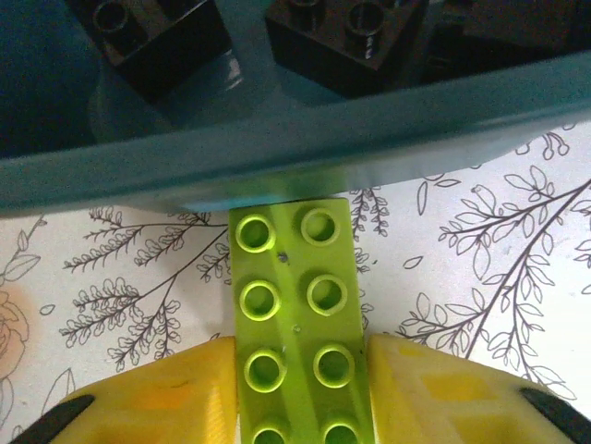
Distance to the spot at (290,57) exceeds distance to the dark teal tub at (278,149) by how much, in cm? Approximately 6.3 cm
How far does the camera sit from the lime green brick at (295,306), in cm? Approximately 8.8 cm
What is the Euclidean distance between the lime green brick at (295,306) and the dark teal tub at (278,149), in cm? Approximately 5.9 cm
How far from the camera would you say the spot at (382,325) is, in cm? Approximately 9.5 cm
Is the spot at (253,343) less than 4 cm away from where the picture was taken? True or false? False
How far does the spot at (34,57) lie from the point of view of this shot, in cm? Approximately 9.4 cm
